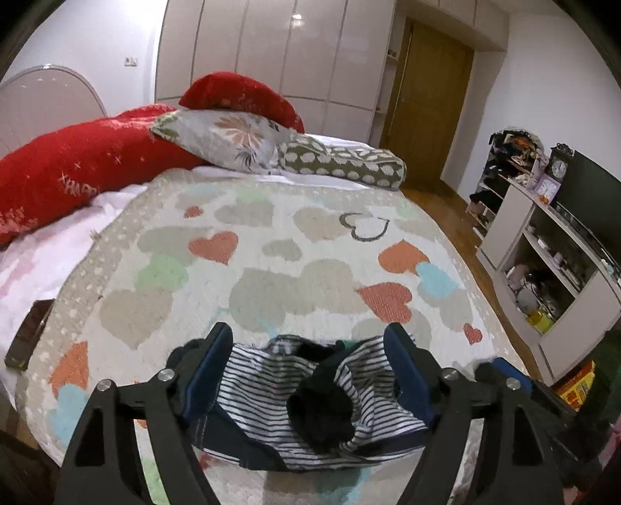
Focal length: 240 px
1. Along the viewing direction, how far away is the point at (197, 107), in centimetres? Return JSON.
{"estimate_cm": 60.8}
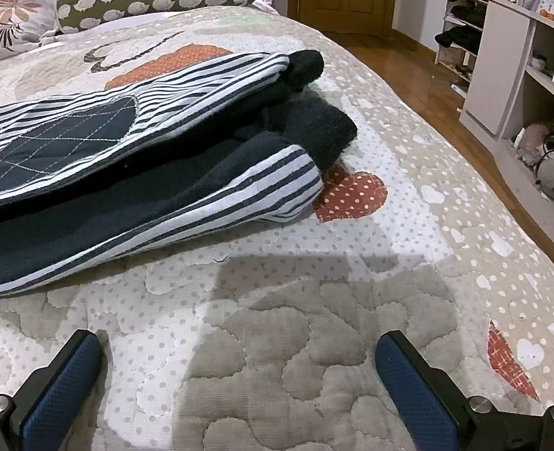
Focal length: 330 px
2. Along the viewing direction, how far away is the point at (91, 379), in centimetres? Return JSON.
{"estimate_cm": 8.3}
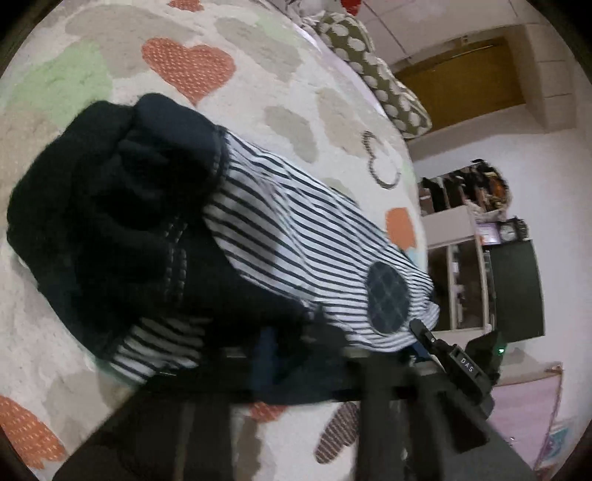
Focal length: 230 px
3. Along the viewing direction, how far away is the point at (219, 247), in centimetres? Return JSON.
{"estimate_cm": 10.4}
